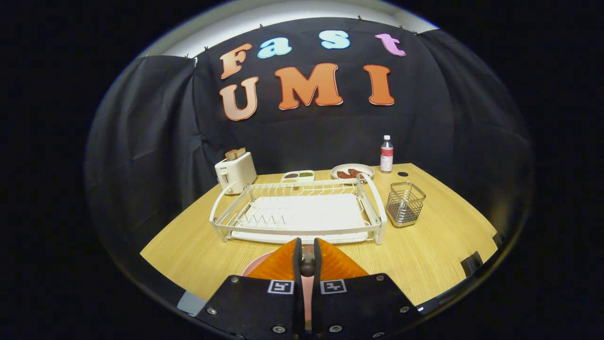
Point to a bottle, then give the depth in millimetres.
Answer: (387, 154), 600 mm
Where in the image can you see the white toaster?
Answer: (234, 173)
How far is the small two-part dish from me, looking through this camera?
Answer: 705 mm
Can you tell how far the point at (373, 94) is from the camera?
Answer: 645 mm
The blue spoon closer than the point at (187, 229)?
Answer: blue spoon not found
